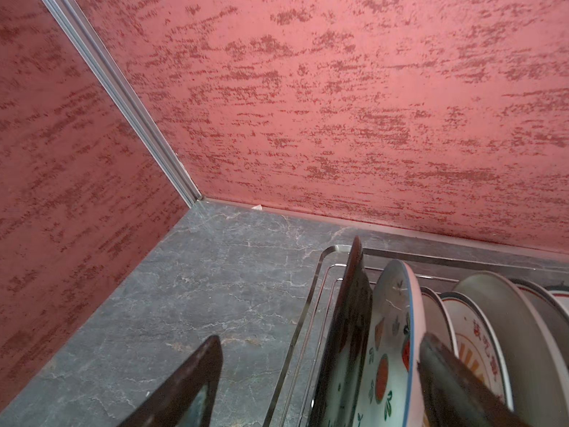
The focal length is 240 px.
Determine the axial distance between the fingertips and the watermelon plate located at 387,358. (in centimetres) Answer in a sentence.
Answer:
The axial distance from the jaws to the watermelon plate located at 387,358 is 8.6 centimetres.
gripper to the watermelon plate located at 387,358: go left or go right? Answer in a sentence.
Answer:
In the photo, the watermelon plate located at 387,358 is found to the right of the gripper.
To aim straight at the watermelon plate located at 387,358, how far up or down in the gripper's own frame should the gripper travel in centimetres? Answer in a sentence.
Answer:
The up/down offset of the watermelon plate located at 387,358 from the tool axis, in the tool frame, is 13.3 centimetres down.
